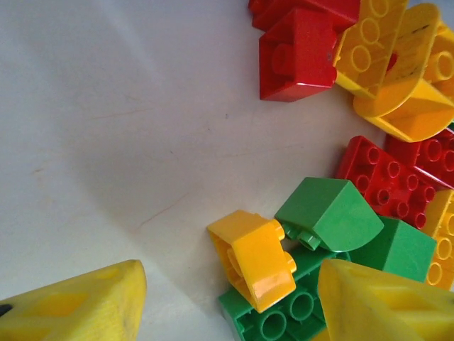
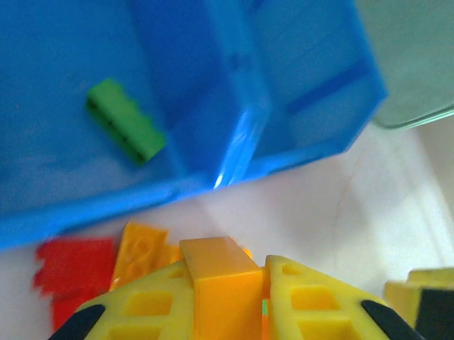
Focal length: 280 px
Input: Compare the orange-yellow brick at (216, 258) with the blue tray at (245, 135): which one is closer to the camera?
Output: The orange-yellow brick is nearer.
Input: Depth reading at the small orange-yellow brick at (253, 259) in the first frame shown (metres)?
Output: The depth is 0.107 m.
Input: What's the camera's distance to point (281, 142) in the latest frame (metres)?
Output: It's about 0.315 m away.
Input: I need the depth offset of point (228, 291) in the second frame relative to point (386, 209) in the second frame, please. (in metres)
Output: -0.318 m.
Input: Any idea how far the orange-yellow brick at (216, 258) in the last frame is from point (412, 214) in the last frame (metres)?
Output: approx 0.446 m
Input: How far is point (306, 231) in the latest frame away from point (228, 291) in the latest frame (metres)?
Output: Just about 0.251 m.
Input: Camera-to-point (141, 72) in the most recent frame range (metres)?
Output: Depth: 0.246 m.
